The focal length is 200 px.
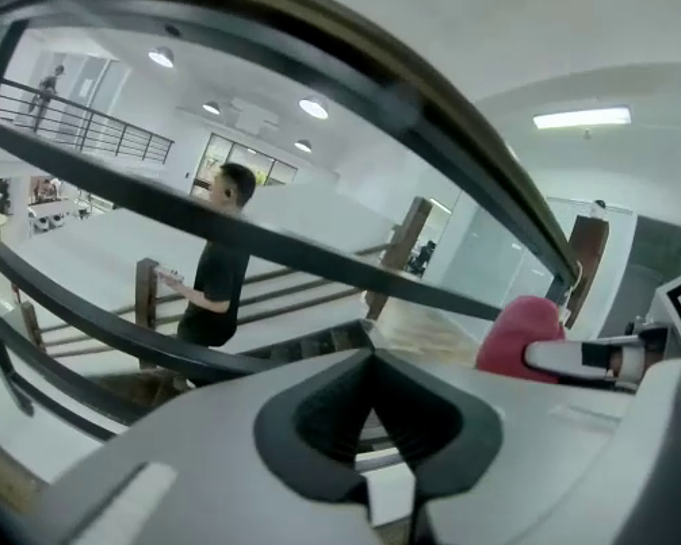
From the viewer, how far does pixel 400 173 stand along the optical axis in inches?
97.30

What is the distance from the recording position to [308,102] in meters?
2.379

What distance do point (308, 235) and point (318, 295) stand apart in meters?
0.502

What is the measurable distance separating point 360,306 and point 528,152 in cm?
330.2

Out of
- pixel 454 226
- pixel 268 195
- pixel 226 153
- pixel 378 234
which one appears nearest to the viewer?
pixel 268 195

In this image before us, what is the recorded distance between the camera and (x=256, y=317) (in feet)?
5.370

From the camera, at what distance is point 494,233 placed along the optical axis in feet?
8.114

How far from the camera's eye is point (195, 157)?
5.241m

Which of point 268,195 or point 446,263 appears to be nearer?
point 268,195

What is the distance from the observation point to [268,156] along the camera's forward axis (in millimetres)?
5800

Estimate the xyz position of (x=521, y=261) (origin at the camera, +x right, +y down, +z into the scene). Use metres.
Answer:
(2.312, -0.096, 2.022)

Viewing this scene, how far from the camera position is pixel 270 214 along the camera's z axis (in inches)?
56.43

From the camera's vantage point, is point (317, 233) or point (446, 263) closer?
point (317, 233)

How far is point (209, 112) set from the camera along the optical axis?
4.332m

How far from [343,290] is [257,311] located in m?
0.719

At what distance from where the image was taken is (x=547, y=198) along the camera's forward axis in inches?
67.55

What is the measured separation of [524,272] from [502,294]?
40.3 centimetres

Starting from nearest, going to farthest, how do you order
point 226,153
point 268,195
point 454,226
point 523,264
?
point 268,195 → point 523,264 → point 454,226 → point 226,153

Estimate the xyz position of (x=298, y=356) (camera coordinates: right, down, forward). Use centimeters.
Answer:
(-33.7, 66.1, 157.9)

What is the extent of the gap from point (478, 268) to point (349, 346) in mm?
2300

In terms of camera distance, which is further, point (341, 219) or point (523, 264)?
point (523, 264)

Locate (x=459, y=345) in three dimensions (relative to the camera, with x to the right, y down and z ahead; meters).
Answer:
(1.327, 0.866, 2.041)

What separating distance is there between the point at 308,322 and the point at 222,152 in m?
6.596
